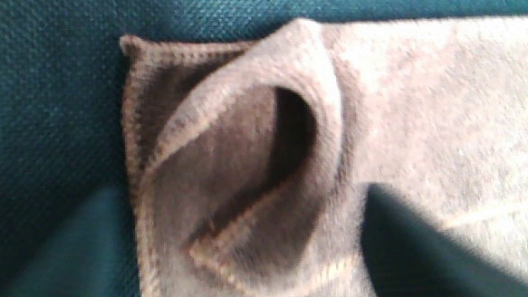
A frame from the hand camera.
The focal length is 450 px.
### Within 0.04 m, is the end effector aimed at the towel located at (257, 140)? Write 1 for yes and 0 for no.
1

### How far should I advance the hand so its fingertips are level with the towel?
about 0.011 m

